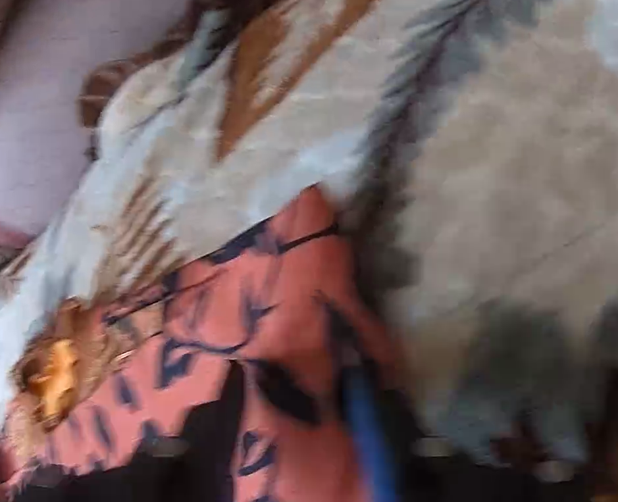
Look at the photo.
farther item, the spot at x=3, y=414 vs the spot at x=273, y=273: spot at x=3, y=414
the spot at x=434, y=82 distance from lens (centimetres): 14
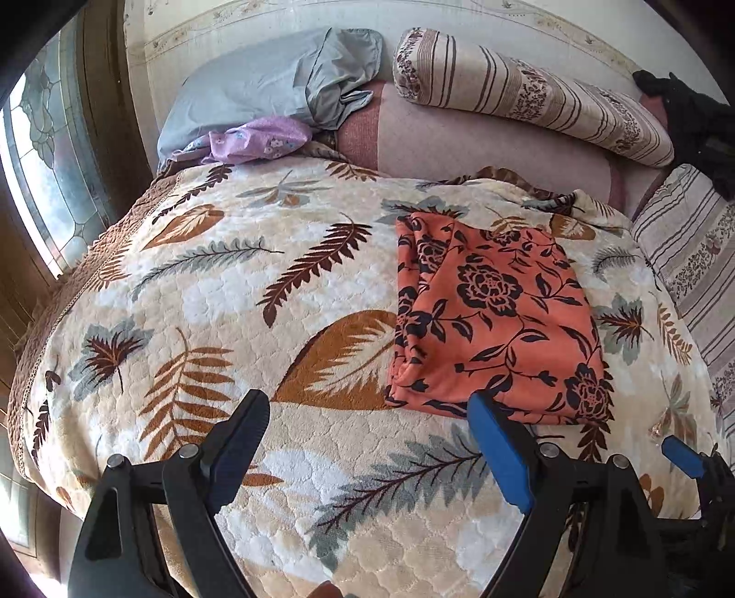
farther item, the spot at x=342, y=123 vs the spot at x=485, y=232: spot at x=342, y=123
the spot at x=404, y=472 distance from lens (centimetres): 20
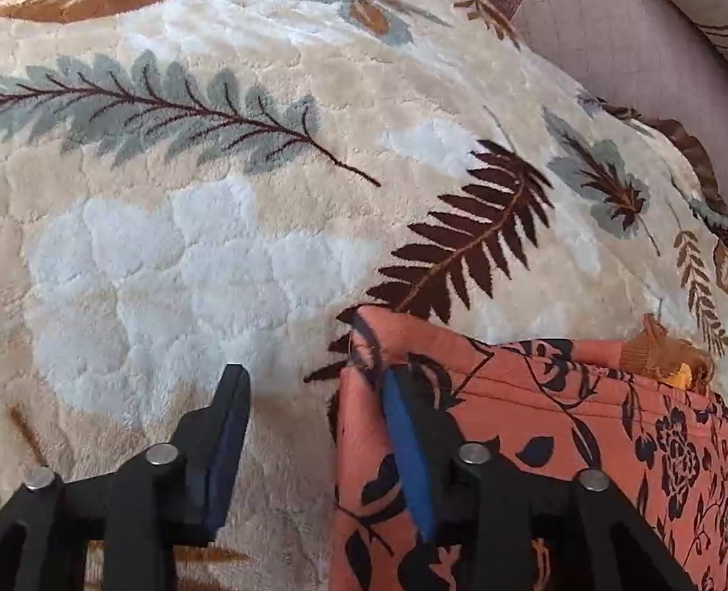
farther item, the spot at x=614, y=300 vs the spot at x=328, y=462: spot at x=614, y=300
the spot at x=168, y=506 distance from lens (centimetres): 7
